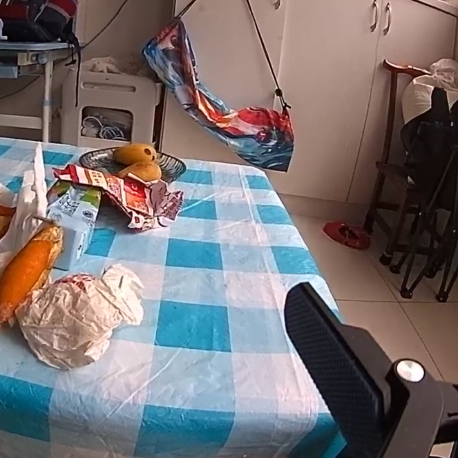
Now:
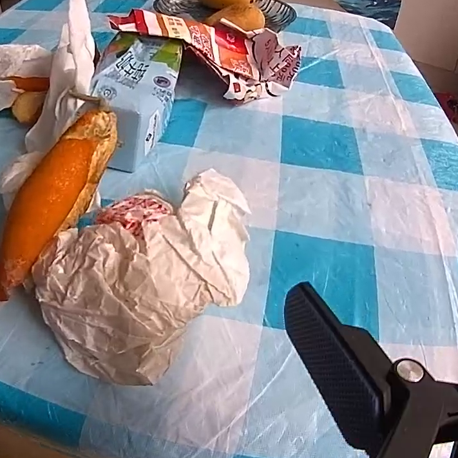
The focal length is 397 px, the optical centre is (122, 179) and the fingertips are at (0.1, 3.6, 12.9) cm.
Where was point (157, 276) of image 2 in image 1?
[93, 304]
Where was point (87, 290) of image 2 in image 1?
[54, 314]
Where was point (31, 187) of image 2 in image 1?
[15, 264]
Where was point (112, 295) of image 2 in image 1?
[69, 315]
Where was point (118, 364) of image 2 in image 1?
[72, 356]
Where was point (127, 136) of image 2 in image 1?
[66, 246]
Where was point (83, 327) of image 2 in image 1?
[51, 336]
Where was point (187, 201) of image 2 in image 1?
[106, 275]
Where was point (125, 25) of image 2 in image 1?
[63, 175]
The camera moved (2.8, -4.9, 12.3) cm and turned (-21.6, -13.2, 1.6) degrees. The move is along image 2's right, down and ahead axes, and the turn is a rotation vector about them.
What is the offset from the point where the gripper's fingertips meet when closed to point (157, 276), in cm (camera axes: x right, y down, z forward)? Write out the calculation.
In image 1: (93, 304)
Lens distortion: small
With the camera's turn undone = (93, 304) rotated by (21.6, 13.2, -1.6) degrees = (187, 150)
Disparity in y = 150 − 276 = -126 px
Pixels from centre = 150 − 179 = -29 px
Depth = (focal length × move down − pixels from centre × move ahead) ÷ disparity = (397 × (-4.9) − (-29) × 12.3) ÷ (-126) = (-1945.3 − (-356.7)) ÷ (-126) = -1588.6 ÷ (-126) = 12.6 cm
Right of the camera = (x − centre x) × depth ÷ focal length = (157 − 122) × 12.6 ÷ 397 = 1.1 cm
Down from the camera = (y − centre y) × depth ÷ focal length = (276 − 179) × 12.6 ÷ 397 = 3.1 cm
From the fingertips = (right, down, depth) − fingertips = (1.1, 3.1, 12.6) − (0.1, 3.6, 12.9) = (1.0, -0.5, -0.3) cm
Would the fingertips close on that exact spot? yes
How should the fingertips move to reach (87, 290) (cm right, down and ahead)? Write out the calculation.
In image 1: (54, 314)
Lens distortion: small
With the camera's turn undone = (54, 314) rotated by (21.6, 13.2, -1.6) degrees = (150, 159)
Disparity in y = 159 − 290 = -131 px
Pixels from centre = 159 − 179 = -20 px
Depth = (focal length × move down − pixels from centre × move ahead) ÷ disparity = (397 × (-4.9) − (-20) × 12.3) ÷ (-131) = (-1945.3 − (-246)) ÷ (-131) = -1699.3 ÷ (-131) = 13.0 cm
Right of the camera = (x − centre x) × depth ÷ focal length = (87 − 122) × 13.0 ÷ 397 = -1.1 cm
Down from the camera = (y − centre y) × depth ÷ focal length = (290 − 179) × 13.0 ÷ 397 = 3.6 cm
From the fingertips = (right, down, depth) − fingertips = (-1.1, 3.6, 13.0) − (0.1, 3.6, 12.9) = (-1.2, 0.0, 0.1) cm
Would the fingertips close on that exact spot? yes
